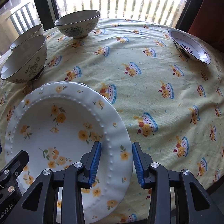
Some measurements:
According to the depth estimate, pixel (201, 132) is 16.0 cm from the camera.
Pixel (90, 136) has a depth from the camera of 13.4 cm.
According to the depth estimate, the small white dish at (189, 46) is 25.7 cm from the camera.
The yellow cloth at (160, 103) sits 17.8 cm from the camera.
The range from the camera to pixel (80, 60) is 20.4 cm.
